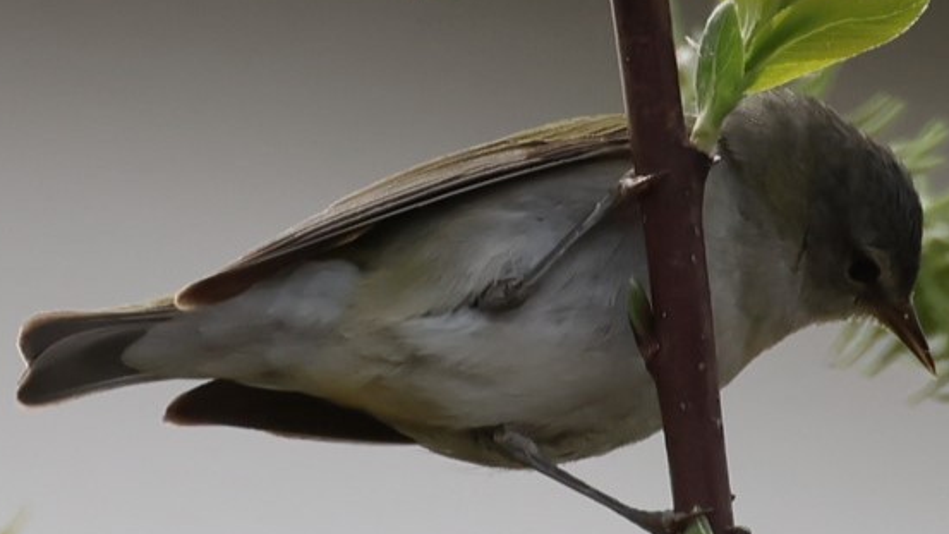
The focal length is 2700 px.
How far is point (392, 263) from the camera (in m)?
0.321
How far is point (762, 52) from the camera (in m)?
0.210
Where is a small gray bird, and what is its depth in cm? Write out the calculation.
Position in the image: (513, 291)
Endpoints: (19, 394), (918, 208)
Span in the image = √((918 - 19)² + (394 - 208)²) = 918 px
Actual span ≈ 10.8 cm
Depth = focal length × actual span / span in the image = 2700 × 10.8 / 918 = 31.8 cm
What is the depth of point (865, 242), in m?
0.328
